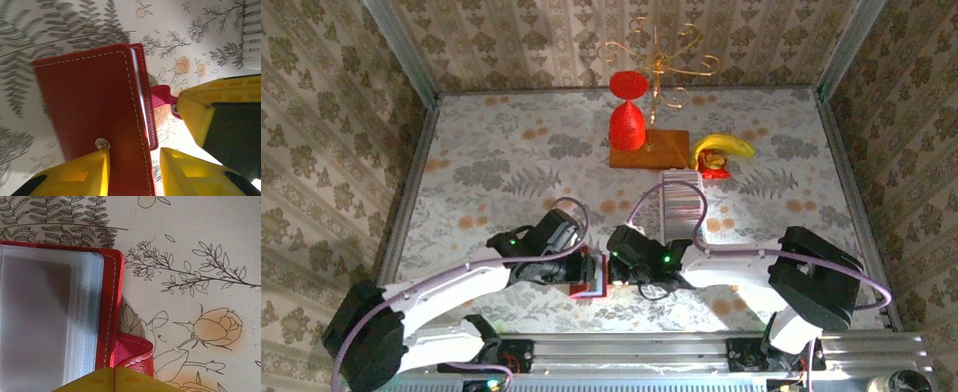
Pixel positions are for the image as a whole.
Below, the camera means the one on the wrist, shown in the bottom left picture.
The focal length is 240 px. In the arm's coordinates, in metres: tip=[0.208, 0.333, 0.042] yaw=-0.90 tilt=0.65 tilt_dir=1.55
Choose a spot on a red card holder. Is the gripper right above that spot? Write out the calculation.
Red card holder: pixel (35, 326)
Where the gripper would land: (137, 362)
Offset right in the image ≈ -0.054 m
Offset up in the image ≈ 0.015 m
Image right, in the arm's axes = (cos(yaw), sin(yaw)) = (cos(-0.90), sin(-0.90)) = (0.622, -0.783)
Image up, in the arm's axes = (-sin(yaw), cos(yaw)) = (0.783, 0.622)
Move = offset right × image right + offset up × image up = -0.054 × (0.622, -0.783) + 0.015 × (0.783, 0.622) = (-0.022, 0.052) m
New position = tip + move = (0.208, 0.333) + (-0.022, 0.052) = (0.186, 0.385) m
Length of the move = √((-0.022)² + 0.052²) = 0.056 m
Lined up (within 0.02 m)? 0.056 ≥ 0.02, so no
